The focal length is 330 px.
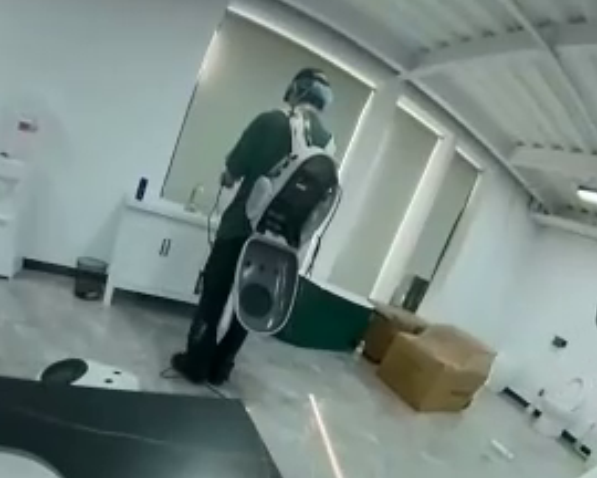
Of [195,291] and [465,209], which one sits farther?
[465,209]

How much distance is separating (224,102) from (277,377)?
2385 mm

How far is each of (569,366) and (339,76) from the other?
186.35 inches

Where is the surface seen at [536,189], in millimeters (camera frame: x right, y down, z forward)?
(3393, -915, 4504)

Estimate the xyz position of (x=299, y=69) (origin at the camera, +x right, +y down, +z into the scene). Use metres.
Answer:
(0.020, -1.623, 3.259)

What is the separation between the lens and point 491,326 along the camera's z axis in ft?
16.709

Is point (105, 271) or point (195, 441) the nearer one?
point (195, 441)

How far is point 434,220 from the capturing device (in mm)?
4384

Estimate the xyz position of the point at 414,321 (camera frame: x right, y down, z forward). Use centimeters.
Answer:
(119.1, 79.2, 324.0)

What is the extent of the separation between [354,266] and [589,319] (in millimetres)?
3531

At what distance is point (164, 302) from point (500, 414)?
12.431ft

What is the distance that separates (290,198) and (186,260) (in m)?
1.225

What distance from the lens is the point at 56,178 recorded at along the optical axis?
8.073 ft

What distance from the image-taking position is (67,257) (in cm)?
257.0

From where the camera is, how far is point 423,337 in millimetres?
2910

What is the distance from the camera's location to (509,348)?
4621 mm

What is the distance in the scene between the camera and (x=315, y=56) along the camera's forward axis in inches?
129.64

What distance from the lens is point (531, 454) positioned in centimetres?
234.4

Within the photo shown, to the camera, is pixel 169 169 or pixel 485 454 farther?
pixel 169 169

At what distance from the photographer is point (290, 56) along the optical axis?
3.201m

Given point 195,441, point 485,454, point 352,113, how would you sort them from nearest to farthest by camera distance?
point 195,441, point 485,454, point 352,113

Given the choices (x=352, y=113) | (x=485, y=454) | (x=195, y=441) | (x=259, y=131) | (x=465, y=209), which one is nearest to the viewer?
(x=195, y=441)

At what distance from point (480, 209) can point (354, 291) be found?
6.970 ft
